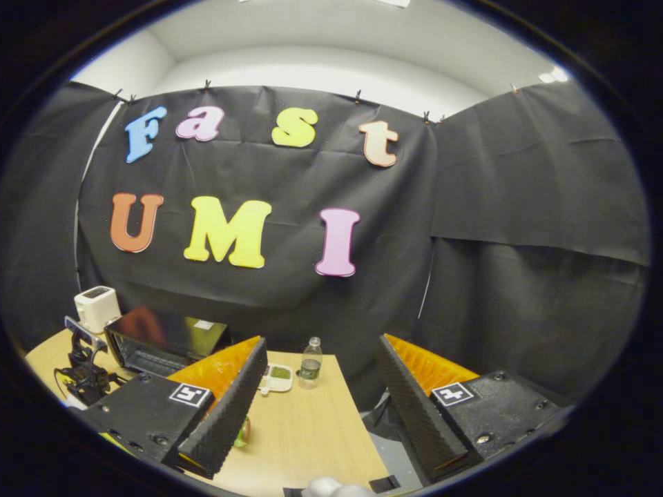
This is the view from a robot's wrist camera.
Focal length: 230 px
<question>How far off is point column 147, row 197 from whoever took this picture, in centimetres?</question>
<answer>73.5 cm</answer>
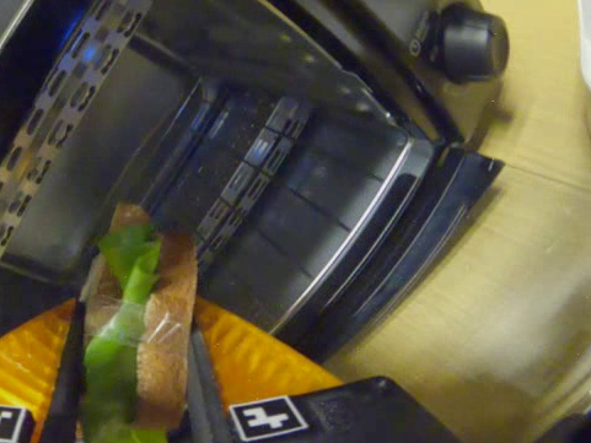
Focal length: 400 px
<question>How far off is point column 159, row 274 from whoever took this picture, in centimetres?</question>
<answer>12.8 cm</answer>
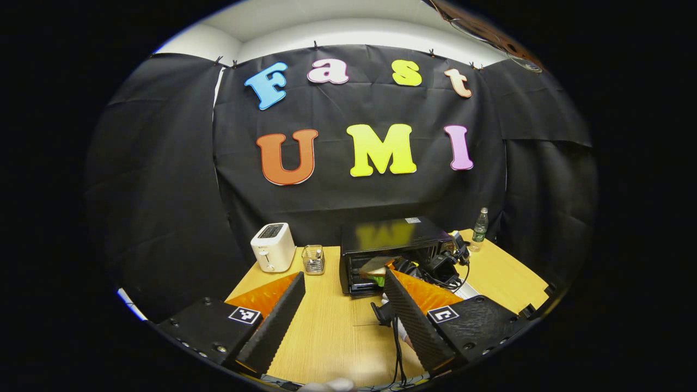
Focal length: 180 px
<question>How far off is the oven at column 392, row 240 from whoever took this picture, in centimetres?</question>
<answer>44.1 cm</answer>
